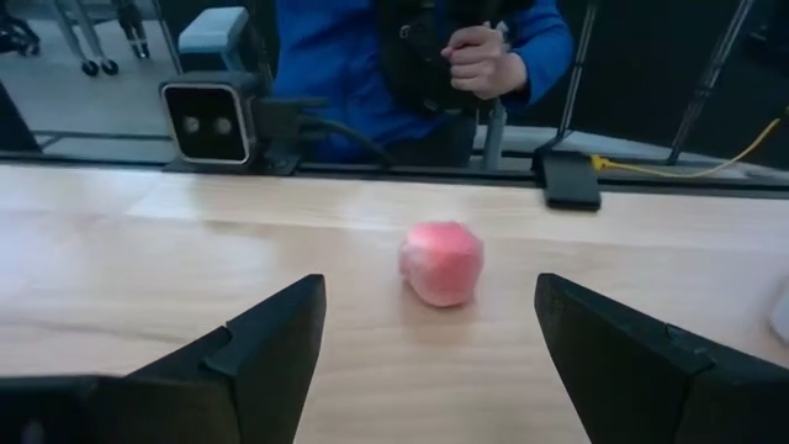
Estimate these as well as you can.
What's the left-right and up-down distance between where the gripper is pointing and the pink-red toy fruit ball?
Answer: Roughly 0.5 centimeters to the right and 0.2 centimeters up.
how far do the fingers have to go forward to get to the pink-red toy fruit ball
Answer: Around 2.8 centimeters to go.
